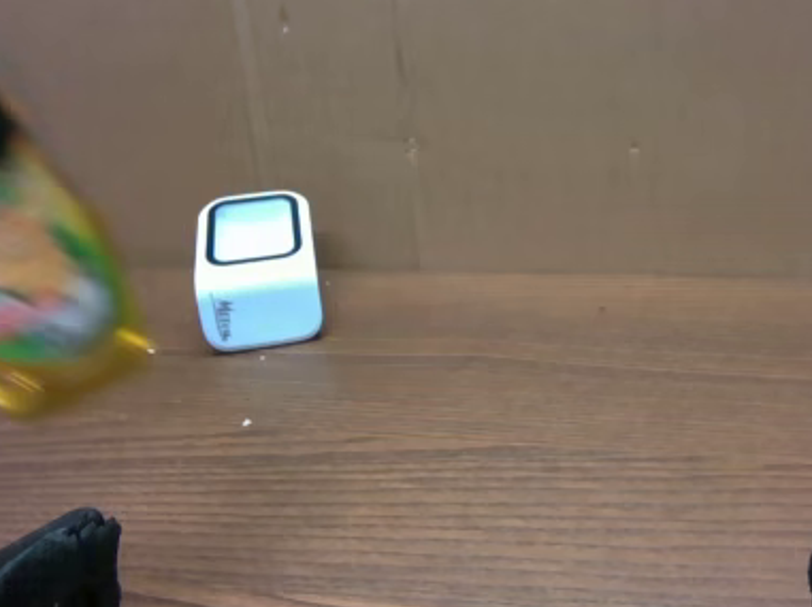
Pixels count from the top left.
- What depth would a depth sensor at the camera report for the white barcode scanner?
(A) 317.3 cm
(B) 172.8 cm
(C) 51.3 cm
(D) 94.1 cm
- C
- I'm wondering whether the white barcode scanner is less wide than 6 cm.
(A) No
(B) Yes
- A
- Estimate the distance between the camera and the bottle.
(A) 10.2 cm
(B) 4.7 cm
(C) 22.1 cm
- C
